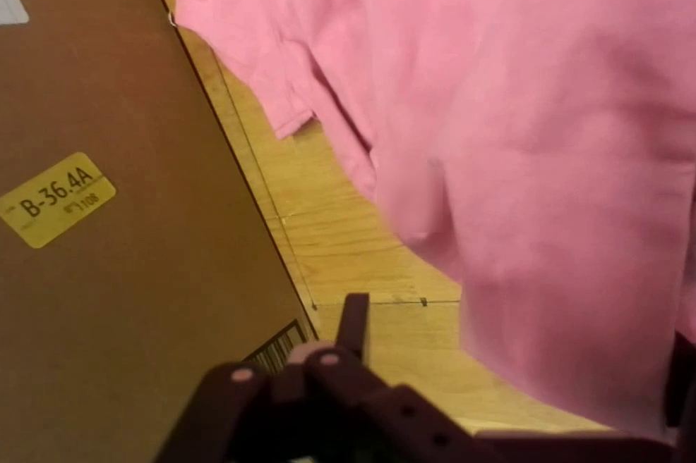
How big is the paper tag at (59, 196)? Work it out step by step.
Actual span ≈ 4.7 cm
Endpoints: (12, 228), (98, 170)
Apparent span = √((98 - 12)² + (228 - 170)²) = 104 px
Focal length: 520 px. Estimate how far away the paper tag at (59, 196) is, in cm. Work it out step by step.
Depth = focal length · actual span / apparent span = 520 · 4.7 / 104 = 23.5 cm
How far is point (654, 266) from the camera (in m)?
0.135
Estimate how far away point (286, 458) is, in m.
0.116
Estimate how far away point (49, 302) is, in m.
0.230
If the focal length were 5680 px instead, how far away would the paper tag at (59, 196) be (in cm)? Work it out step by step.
Depth = focal length · actual span / apparent span = 5680 · 4.7 / 104 = 256.7 cm
